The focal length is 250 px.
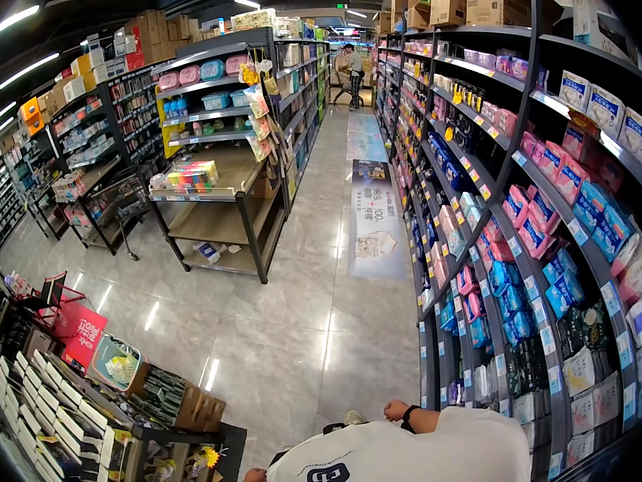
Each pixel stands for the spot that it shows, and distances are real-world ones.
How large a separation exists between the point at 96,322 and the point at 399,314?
2763mm

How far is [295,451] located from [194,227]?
1677mm

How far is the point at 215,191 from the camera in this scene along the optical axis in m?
1.318

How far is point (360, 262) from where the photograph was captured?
6.743 ft

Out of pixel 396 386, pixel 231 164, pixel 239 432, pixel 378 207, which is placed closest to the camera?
pixel 239 432

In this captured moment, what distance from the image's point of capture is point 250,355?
59.24 inches

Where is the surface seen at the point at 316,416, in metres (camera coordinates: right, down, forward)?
(-0.013, 1.061, 1.219)

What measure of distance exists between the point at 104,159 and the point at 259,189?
2052 mm

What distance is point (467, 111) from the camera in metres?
1.003

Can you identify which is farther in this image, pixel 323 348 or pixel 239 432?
pixel 323 348

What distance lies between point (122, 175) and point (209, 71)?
175.0 centimetres

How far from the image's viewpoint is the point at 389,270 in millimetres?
1961

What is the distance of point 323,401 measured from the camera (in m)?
1.281

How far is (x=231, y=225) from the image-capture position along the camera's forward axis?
1605mm

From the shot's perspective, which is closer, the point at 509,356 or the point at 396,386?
the point at 509,356

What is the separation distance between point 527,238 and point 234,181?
1.479 m

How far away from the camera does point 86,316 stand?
1576 millimetres

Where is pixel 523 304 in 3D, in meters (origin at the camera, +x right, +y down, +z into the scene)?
(0.737, 0.229, 0.643)

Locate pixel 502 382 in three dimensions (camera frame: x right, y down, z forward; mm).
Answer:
(635, 486, 570)

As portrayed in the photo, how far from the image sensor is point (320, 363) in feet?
5.116

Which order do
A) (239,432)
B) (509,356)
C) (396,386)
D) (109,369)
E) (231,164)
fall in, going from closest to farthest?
1. (509,356)
2. (109,369)
3. (239,432)
4. (396,386)
5. (231,164)

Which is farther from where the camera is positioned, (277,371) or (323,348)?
(323,348)

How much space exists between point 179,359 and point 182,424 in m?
0.783
